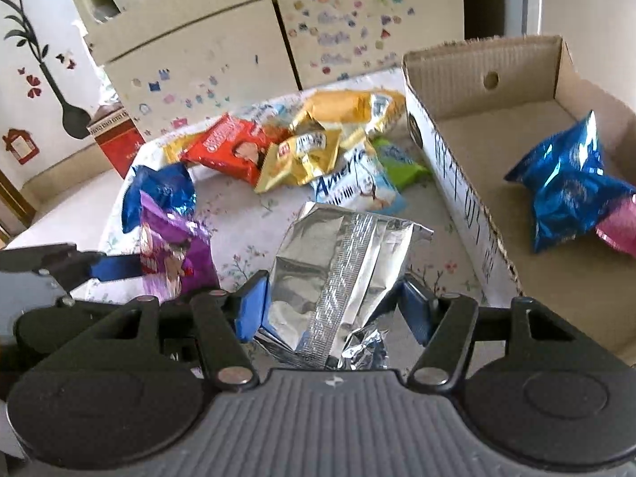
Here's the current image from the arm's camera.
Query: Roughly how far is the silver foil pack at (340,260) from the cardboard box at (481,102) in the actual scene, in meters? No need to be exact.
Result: 0.26
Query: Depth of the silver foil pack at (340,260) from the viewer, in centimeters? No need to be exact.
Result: 13
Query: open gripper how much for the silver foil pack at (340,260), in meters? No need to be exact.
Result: 0.07
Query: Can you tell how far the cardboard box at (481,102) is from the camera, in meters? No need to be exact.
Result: 0.31
